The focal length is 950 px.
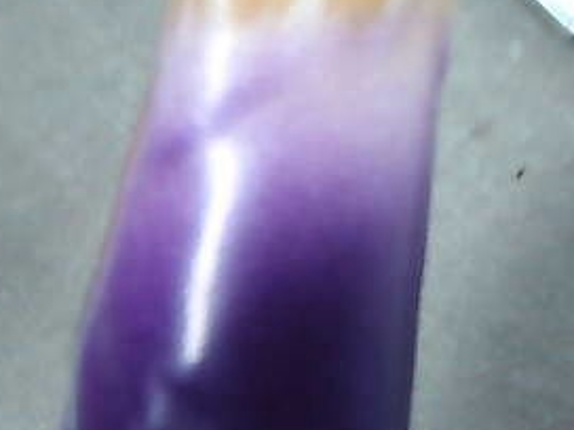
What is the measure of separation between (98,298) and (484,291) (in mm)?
310

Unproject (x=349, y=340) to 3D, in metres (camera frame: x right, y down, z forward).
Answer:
(0.006, 0.013, 0.098)

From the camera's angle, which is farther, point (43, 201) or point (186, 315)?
point (43, 201)

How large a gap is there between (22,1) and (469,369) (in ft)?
0.80

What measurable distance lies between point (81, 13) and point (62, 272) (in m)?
0.11

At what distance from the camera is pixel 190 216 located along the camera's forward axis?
97 mm

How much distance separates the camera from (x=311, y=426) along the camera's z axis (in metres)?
0.10

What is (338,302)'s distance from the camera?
97 mm

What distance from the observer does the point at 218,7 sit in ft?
0.33

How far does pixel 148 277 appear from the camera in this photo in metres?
0.10

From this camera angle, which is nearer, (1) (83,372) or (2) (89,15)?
(1) (83,372)

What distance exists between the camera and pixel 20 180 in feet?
1.26

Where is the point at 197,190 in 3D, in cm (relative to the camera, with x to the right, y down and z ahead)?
(-0.9, -0.2, 9.7)

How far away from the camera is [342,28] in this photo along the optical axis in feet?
0.32

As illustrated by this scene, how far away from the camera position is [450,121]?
0.41m

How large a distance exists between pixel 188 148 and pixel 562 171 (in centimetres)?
34.0

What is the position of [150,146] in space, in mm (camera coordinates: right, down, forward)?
(-15, -7, 102)

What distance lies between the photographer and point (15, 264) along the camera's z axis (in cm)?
37.6

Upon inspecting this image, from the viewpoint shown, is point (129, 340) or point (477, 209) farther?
point (477, 209)
